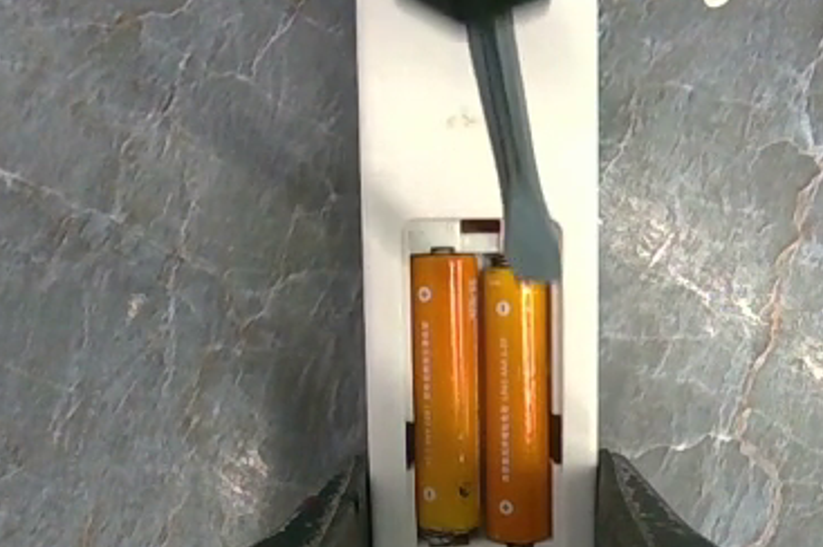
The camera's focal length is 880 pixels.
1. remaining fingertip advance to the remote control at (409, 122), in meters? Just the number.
0.027
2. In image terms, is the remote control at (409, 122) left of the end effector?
Yes
